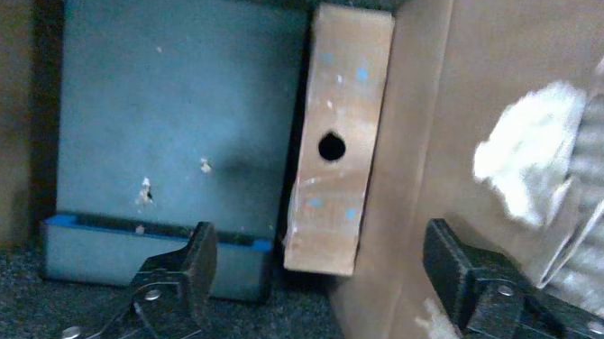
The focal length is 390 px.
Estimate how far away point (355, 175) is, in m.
0.25
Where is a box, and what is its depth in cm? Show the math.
Location: (322, 243)
Opposite edges: (301, 136), (374, 146)
Size in pixels = sqrt((374 - 301)^2 + (146 - 136)^2) = 74 px
Physical size ≈ 4.6 cm
Depth = focal length * physical size / size in pixels = 390 * 4.6 / 74 = 24.2 cm
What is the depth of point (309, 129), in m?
0.24
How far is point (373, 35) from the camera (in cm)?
23.5
